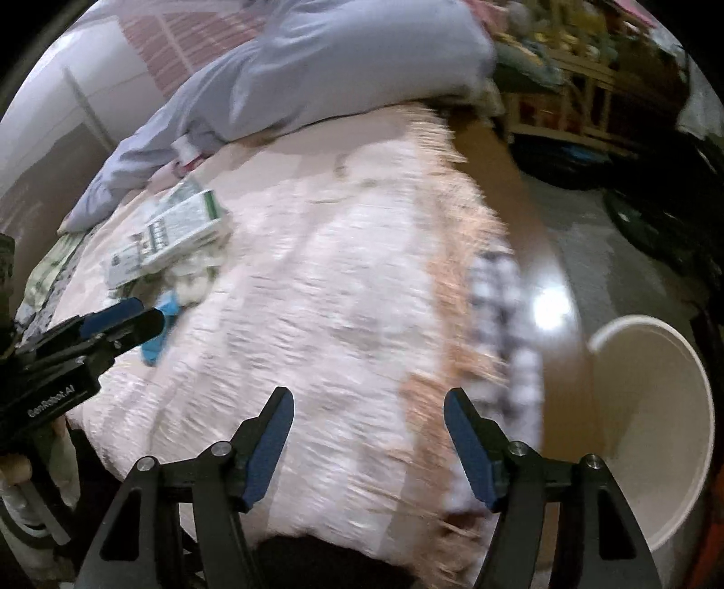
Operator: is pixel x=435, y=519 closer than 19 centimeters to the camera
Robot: Yes.
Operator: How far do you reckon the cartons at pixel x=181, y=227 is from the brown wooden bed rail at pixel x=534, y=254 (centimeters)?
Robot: 32.2 centimeters.
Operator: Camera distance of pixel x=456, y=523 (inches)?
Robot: 4.1 inches.
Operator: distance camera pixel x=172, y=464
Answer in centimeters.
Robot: 6.5 centimeters.
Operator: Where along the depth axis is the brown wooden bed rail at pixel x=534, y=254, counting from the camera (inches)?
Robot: 6.8 inches.
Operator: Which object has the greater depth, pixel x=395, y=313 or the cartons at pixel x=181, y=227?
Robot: The cartons at pixel x=181, y=227.
